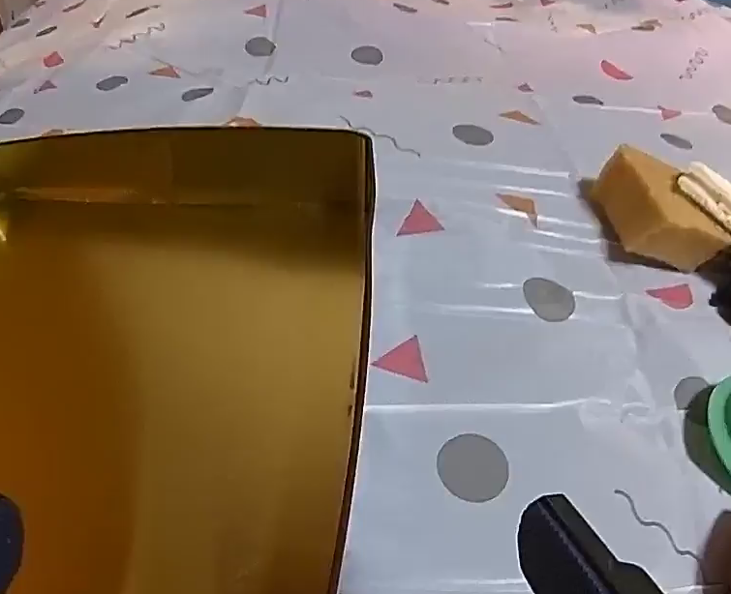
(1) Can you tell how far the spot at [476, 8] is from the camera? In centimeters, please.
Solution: 69.9 centimeters
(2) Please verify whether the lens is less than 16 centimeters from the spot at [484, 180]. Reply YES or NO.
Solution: NO
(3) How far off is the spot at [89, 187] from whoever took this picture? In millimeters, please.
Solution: 346 millimeters
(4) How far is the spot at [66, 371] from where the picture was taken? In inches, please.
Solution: 10.1 inches
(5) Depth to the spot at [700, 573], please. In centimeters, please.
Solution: 20.4 centimeters
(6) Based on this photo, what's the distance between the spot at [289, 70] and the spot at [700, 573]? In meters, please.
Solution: 0.491 meters
